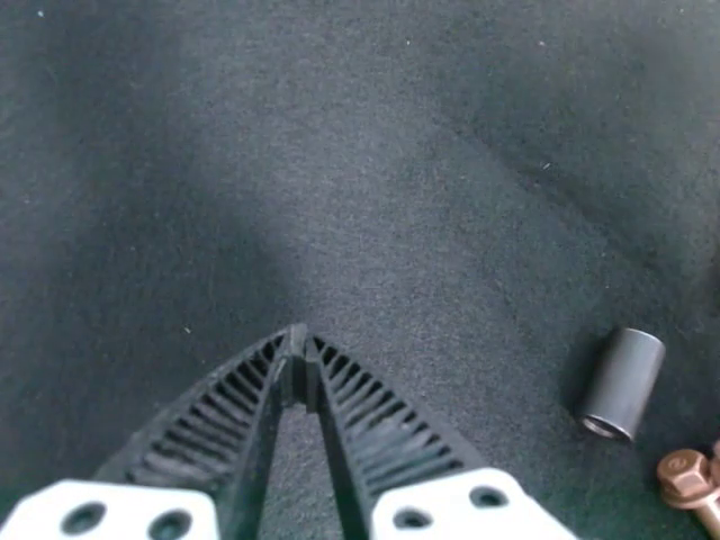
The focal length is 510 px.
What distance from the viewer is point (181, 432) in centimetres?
8.9

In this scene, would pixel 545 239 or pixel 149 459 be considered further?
pixel 545 239

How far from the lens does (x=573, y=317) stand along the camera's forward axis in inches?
7.55

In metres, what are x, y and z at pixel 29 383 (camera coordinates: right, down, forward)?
(-0.101, 0.036, 0.156)

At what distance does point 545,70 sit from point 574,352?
125mm

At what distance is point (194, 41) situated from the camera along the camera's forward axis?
20.5 centimetres

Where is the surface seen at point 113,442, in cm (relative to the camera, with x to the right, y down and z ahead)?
(-7.7, 5.4, 15.8)

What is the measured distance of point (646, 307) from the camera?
196 millimetres

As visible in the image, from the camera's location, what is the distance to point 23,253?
0.17 metres

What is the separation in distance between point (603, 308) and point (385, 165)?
0.10m

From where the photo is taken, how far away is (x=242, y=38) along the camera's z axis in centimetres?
20.9

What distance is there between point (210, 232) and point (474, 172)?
0.348 ft

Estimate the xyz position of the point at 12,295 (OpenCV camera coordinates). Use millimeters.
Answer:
(-110, 9, 162)

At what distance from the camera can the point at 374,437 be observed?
0.300 ft

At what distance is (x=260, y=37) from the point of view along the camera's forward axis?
8.26 inches

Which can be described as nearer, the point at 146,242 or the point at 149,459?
the point at 149,459

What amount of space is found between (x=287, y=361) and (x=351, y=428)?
0.03 m

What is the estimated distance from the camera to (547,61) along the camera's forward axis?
0.748 feet

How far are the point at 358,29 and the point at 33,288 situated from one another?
0.16 metres

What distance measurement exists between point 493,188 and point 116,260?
0.14 metres

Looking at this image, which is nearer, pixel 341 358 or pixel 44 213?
pixel 341 358
